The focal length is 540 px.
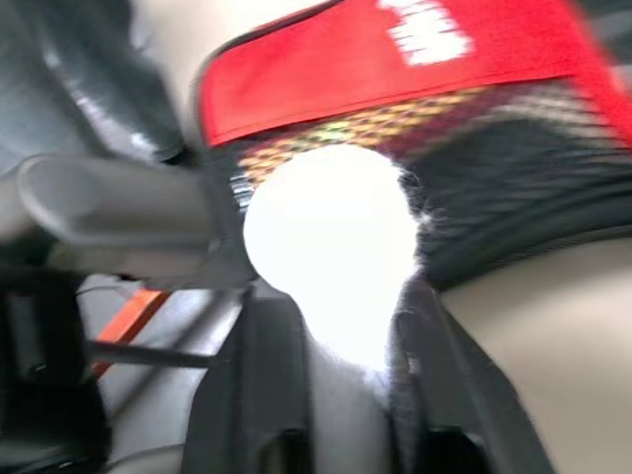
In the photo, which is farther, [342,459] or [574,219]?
[574,219]

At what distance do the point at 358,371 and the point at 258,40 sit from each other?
13.2 centimetres

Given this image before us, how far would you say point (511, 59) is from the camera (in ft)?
0.532

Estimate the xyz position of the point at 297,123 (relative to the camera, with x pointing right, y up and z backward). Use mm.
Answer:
(-5, 32, -152)

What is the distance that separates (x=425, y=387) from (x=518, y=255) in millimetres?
99

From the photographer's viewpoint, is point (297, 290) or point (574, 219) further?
point (574, 219)

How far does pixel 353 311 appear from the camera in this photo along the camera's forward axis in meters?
0.076

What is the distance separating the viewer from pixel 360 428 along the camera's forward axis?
0.071m

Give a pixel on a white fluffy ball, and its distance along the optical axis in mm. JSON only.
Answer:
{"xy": [330, 233], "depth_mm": 82}

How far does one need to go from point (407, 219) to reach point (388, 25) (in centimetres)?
10.9

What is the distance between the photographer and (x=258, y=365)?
64mm

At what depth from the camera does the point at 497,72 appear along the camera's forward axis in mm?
160

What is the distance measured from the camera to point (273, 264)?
0.081 m

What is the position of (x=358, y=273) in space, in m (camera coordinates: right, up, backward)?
(0.006, -0.005, -0.079)

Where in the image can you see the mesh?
(395, 115)

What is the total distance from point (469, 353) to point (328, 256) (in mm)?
24

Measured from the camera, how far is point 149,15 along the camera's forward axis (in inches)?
9.97

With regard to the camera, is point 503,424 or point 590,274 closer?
point 503,424

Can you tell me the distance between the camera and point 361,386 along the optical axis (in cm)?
7.3
